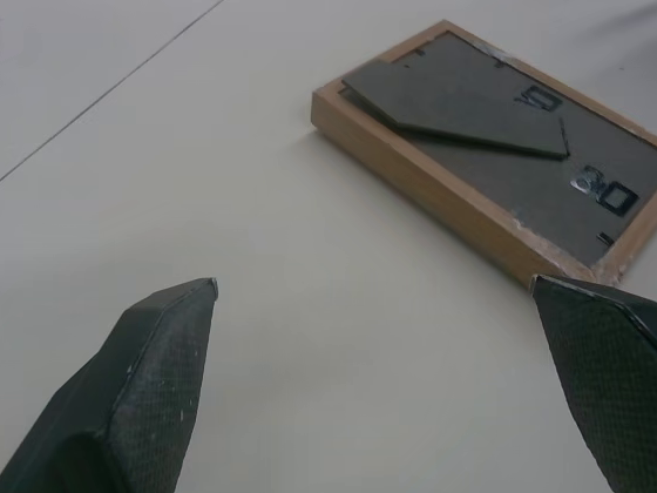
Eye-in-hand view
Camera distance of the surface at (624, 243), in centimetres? approx. 19.5 cm
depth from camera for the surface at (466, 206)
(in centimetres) approx. 19.9 cm
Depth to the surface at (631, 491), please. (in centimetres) approx. 6.9 cm
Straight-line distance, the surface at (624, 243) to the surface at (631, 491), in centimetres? approx. 15.4 cm
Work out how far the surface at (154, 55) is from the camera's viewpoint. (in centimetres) approx. 27.9 cm
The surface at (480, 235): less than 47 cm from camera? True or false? true
